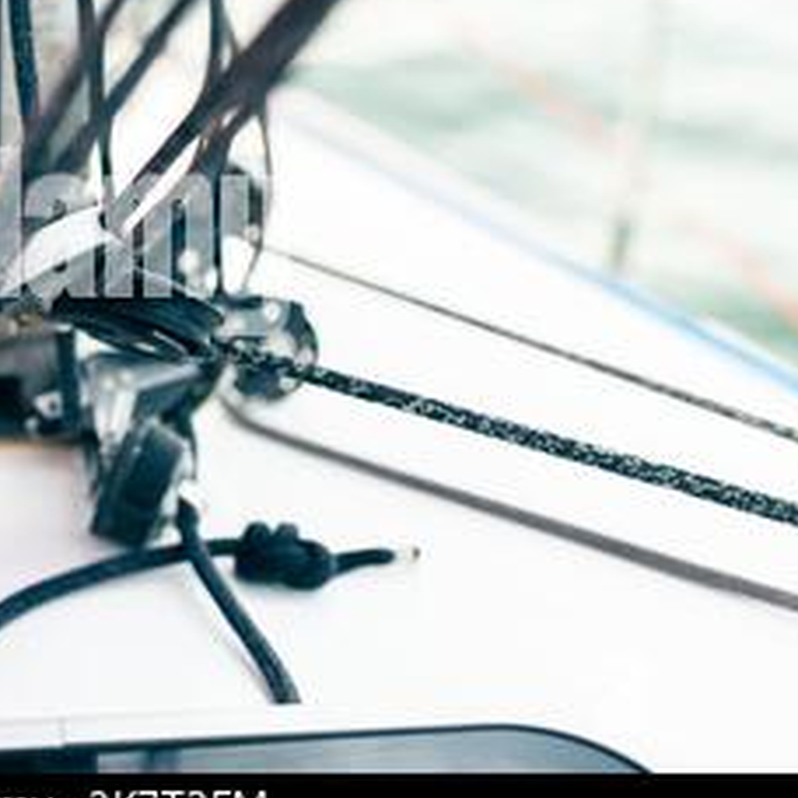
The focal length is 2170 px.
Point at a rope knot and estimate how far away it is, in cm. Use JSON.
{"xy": [285, 558], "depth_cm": 112.5}
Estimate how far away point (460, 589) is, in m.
1.134
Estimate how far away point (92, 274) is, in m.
0.943
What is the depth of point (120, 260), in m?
0.943
